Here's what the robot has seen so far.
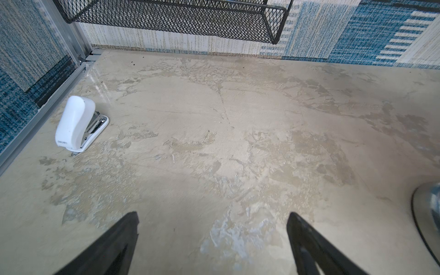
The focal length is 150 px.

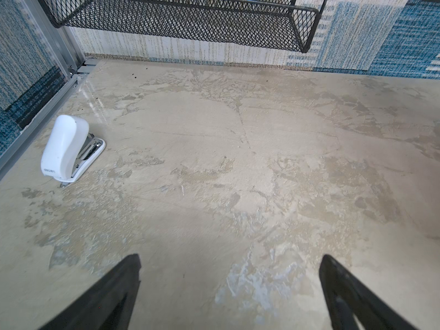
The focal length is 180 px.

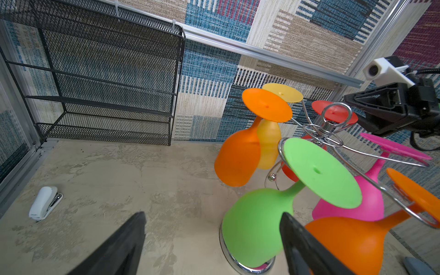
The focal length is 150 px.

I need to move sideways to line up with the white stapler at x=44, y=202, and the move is 0.350 meters left.
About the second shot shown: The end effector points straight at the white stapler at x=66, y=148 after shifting 0.152 meters left and 0.017 meters up.
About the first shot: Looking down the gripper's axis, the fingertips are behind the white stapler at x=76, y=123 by 0.103 meters.
